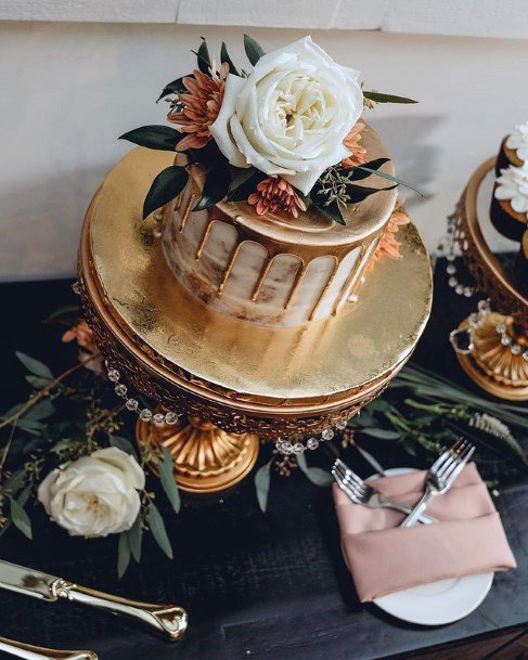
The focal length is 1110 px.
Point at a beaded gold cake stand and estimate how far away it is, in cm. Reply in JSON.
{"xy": [232, 350], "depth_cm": 103.2}
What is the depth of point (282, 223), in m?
0.973
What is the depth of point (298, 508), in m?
1.237
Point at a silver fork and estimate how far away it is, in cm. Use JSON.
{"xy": [368, 492], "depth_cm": 122.7}
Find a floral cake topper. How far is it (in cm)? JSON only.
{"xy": [269, 131], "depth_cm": 92.2}
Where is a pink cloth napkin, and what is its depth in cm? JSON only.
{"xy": [422, 543], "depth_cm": 118.8}
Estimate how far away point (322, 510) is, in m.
1.237
